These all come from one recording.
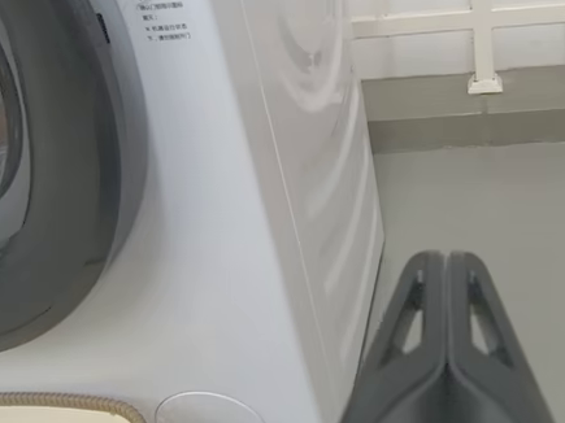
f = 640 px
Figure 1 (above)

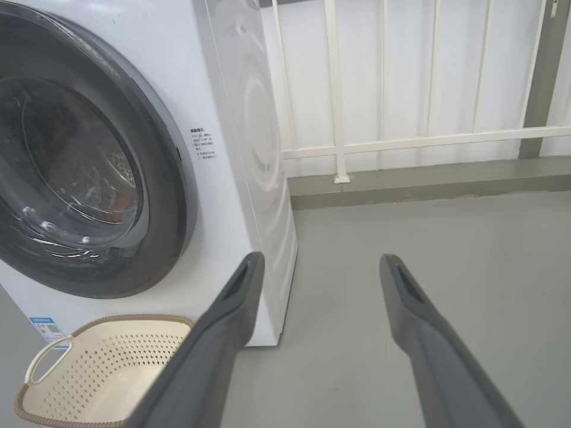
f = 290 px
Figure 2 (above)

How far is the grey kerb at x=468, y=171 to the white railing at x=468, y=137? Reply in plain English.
~15.9 centimeters
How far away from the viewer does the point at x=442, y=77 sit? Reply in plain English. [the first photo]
Maybe 124.2 centimeters.
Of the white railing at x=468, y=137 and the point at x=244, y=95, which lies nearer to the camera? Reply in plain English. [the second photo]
The point at x=244, y=95.
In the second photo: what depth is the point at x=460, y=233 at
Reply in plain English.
About 89.6 centimeters from the camera.
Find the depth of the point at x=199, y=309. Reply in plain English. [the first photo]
Close to 53.8 centimeters.
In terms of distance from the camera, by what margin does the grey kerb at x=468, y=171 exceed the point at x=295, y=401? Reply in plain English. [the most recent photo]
Around 64.8 centimeters deeper.
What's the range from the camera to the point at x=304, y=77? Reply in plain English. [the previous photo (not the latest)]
56.2 centimeters.
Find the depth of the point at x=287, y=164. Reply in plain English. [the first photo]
It's roughly 51.9 centimeters from the lens.
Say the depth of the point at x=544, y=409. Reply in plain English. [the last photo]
Estimated at 41.7 centimeters.
